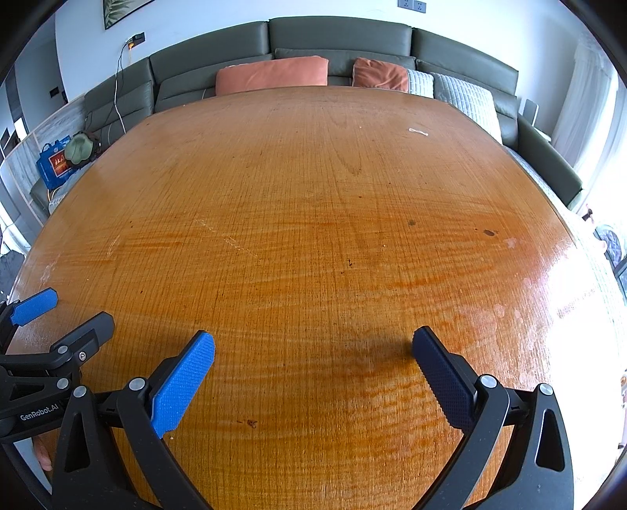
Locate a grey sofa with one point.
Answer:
(337, 39)

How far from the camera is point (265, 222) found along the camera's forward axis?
6.12 inches

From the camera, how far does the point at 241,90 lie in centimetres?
85.6

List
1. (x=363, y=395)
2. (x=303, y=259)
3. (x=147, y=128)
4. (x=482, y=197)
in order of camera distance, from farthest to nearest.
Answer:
1. (x=147, y=128)
2. (x=482, y=197)
3. (x=303, y=259)
4. (x=363, y=395)

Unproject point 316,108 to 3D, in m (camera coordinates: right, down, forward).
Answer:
(0.004, -0.226, 0.298)

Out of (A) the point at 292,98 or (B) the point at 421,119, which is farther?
(A) the point at 292,98

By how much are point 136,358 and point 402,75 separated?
4.027ft

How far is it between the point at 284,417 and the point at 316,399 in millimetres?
16

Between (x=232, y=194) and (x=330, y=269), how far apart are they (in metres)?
0.100

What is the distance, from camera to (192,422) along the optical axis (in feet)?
0.273

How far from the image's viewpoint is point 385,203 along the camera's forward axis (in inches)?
6.65

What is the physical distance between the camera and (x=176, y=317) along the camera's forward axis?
0.376 ft

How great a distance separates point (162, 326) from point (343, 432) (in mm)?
107

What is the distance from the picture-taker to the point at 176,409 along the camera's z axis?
0.064 meters

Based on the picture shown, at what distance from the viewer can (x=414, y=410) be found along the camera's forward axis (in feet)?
0.288

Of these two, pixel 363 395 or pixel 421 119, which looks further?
pixel 421 119

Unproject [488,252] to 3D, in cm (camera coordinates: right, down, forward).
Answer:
(12.8, -0.9, 14.2)

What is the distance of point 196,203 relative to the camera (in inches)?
6.64
